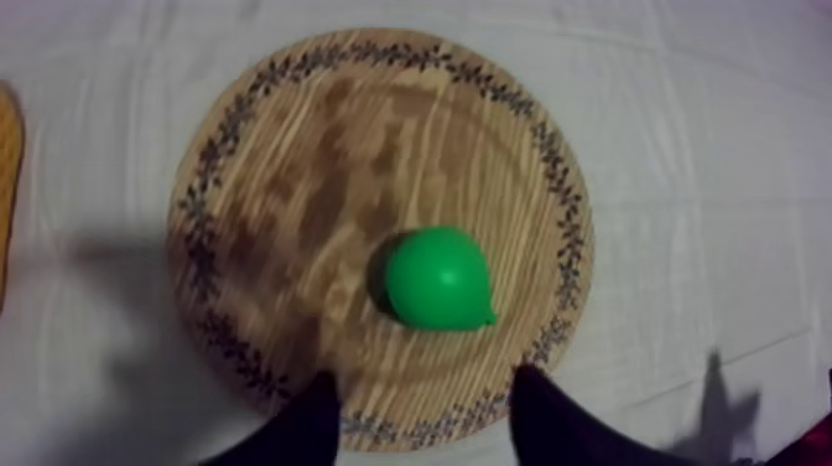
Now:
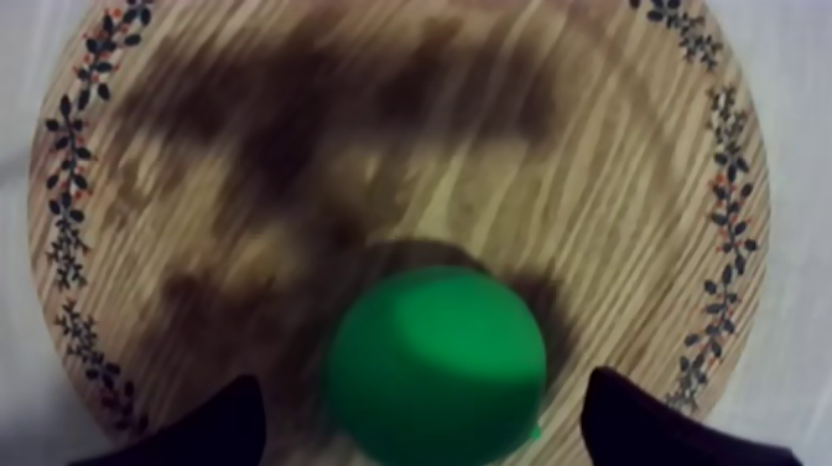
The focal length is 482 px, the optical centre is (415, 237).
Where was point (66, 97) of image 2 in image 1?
[191, 187]
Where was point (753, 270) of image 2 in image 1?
[583, 210]
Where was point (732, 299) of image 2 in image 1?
[576, 227]
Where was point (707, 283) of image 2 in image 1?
[558, 223]
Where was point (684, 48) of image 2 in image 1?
[512, 111]
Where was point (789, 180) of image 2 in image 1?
[591, 160]
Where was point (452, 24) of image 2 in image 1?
[398, 125]
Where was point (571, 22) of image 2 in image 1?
[454, 112]
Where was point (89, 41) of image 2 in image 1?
[199, 154]
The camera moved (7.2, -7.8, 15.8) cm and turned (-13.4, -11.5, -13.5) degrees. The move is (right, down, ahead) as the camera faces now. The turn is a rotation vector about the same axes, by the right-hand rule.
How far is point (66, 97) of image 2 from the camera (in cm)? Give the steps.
Same point in image 1: (191, 187)
Lens distortion: too large to triangulate
Depth by eye ~ 15.6 cm
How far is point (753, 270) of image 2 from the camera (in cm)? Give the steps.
Same point in image 1: (583, 210)
Lens distortion: too large to triangulate
Depth by eye ~ 17.7 cm
